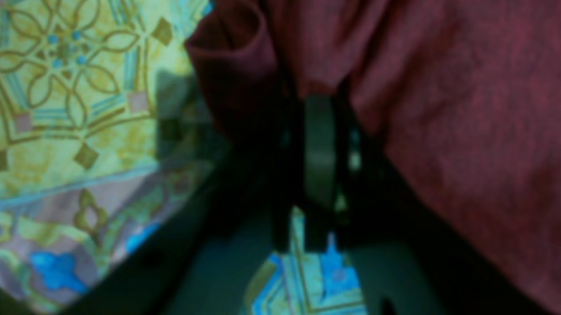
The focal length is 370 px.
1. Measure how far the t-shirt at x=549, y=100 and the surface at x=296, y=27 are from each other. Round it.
0.09 meters
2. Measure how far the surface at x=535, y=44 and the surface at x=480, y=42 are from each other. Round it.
0.02 meters
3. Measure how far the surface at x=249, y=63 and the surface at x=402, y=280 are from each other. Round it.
0.08 meters
